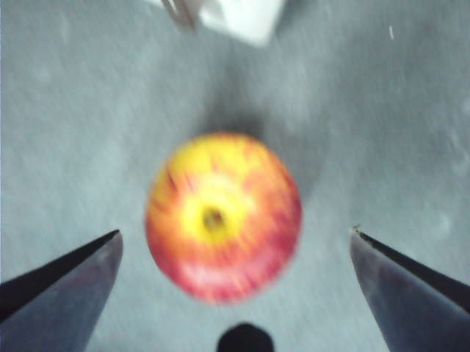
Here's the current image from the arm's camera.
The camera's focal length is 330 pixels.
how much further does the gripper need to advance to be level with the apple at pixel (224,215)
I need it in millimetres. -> 6
